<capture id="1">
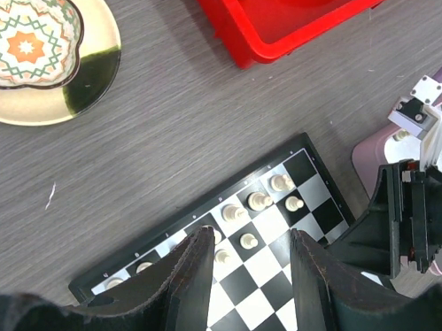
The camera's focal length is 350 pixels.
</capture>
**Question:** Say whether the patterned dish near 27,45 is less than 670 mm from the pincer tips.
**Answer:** yes

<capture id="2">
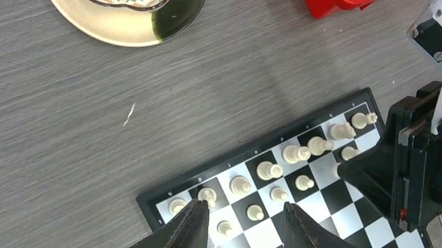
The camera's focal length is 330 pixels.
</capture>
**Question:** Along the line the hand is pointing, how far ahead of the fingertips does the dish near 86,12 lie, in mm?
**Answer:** 220 mm

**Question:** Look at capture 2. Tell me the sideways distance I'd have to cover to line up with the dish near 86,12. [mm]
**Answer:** left: 147 mm

